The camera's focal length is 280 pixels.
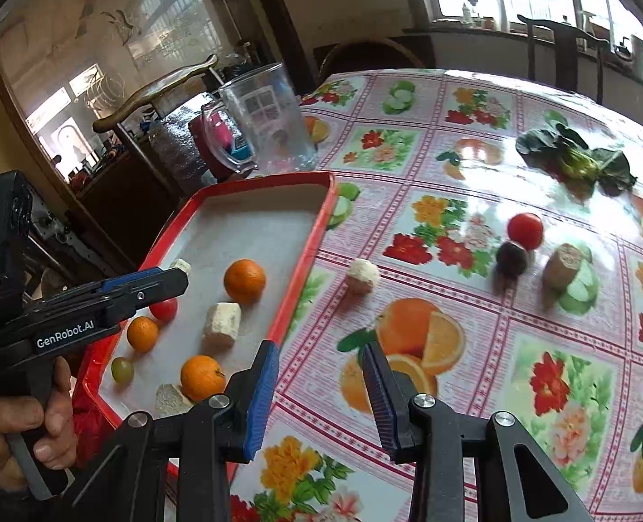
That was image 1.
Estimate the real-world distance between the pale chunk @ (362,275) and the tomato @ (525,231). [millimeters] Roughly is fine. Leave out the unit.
134
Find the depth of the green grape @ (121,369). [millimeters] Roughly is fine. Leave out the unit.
200
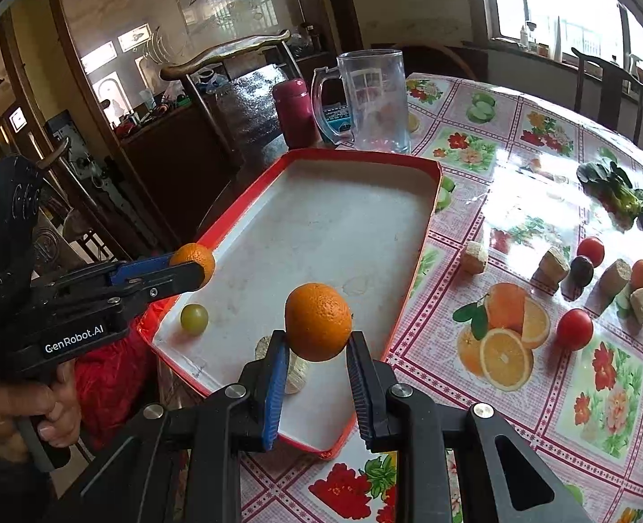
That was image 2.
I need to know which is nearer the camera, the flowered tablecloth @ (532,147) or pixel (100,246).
flowered tablecloth @ (532,147)
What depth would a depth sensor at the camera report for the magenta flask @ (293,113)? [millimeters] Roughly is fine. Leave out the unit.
452
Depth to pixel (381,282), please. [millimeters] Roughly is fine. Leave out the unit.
223
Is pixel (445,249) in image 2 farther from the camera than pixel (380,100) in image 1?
No
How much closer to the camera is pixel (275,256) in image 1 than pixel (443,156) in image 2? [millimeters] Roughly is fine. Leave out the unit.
74
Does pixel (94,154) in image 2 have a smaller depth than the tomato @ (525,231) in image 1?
No
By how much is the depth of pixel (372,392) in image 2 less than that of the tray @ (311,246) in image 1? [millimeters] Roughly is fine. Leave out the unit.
147
